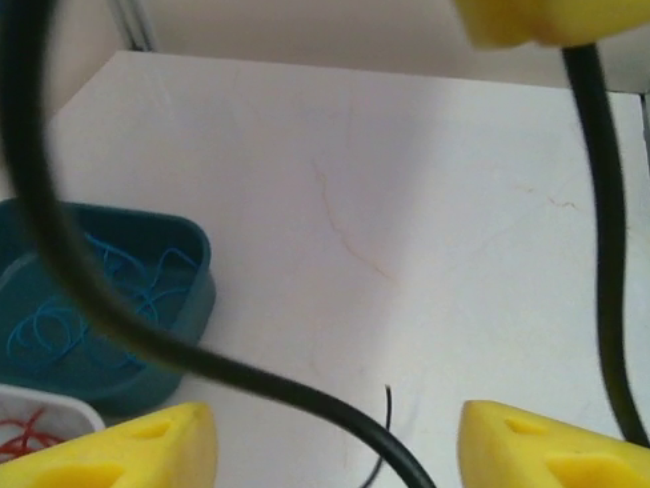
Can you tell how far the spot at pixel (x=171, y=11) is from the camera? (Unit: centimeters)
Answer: Looks like 76.7 cm.
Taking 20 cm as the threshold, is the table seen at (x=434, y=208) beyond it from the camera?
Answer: Yes
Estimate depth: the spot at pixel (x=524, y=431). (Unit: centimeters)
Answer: It's 7.9 cm away.
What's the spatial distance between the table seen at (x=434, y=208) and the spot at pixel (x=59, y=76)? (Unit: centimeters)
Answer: Looks like 52.9 cm.
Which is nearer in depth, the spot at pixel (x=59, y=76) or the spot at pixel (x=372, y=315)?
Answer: The nearer one is the spot at pixel (x=372, y=315).
